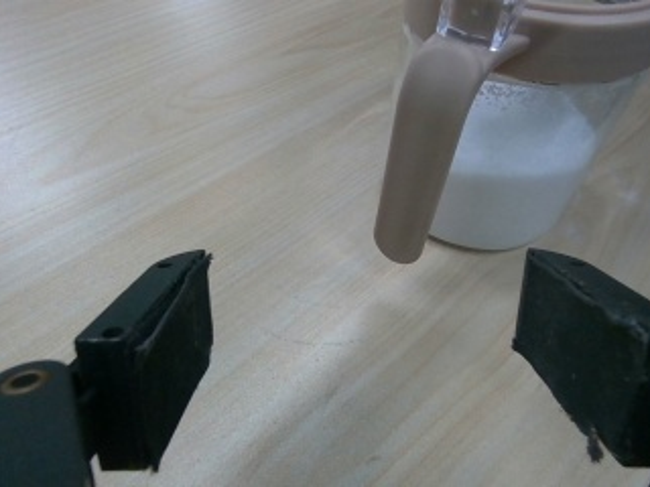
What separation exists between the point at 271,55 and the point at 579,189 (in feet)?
0.639

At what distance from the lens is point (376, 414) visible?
13.8cm

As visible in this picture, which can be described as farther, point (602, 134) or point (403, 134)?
point (602, 134)

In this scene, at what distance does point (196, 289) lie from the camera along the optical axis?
91 mm

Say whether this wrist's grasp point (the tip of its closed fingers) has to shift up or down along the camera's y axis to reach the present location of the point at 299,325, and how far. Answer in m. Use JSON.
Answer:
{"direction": "down", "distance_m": 0.022}

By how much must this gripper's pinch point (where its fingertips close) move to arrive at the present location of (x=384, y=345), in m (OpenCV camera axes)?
(0.010, 0.028, 0.040)

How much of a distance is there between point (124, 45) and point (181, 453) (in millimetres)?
261

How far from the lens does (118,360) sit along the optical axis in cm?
6.5

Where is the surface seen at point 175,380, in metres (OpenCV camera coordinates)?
(-0.027, 0.025, 0.079)

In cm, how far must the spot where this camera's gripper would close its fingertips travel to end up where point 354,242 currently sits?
7.0

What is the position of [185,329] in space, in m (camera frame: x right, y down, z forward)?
(-0.027, 0.017, 0.085)

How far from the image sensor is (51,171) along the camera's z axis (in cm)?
20.9

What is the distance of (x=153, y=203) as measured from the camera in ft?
0.643

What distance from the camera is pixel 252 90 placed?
0.253 meters

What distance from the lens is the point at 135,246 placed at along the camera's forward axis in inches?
7.13

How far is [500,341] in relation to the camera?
6.08 inches

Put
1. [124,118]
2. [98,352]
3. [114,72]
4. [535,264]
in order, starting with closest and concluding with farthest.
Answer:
[98,352] → [535,264] → [124,118] → [114,72]

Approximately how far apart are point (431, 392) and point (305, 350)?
44mm

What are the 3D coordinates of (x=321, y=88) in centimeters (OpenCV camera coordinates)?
(-0.2, -9.0, 25.5)

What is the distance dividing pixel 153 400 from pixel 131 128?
0.195 meters

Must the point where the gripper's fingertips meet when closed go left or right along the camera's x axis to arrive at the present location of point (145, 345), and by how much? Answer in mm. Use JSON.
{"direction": "left", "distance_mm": 39}

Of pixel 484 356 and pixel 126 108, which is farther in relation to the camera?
pixel 126 108

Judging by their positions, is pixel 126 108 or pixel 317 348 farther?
pixel 126 108

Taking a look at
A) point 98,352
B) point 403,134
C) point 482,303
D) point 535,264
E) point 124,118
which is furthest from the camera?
point 124,118

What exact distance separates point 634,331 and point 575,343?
14 mm

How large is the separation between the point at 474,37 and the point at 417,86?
18 millimetres

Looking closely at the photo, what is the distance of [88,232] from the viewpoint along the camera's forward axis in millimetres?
186
